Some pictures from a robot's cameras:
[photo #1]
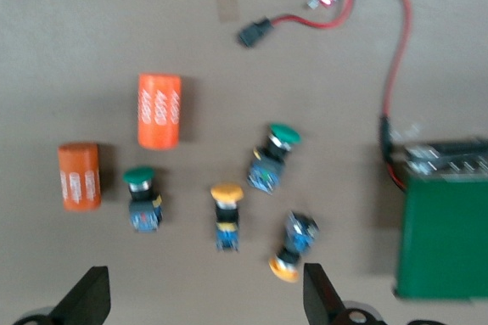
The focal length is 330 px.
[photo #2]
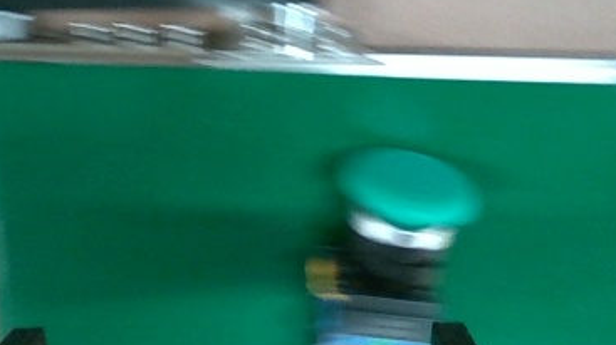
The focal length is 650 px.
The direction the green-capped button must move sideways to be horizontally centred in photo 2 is left.
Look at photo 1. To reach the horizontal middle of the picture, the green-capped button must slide right.
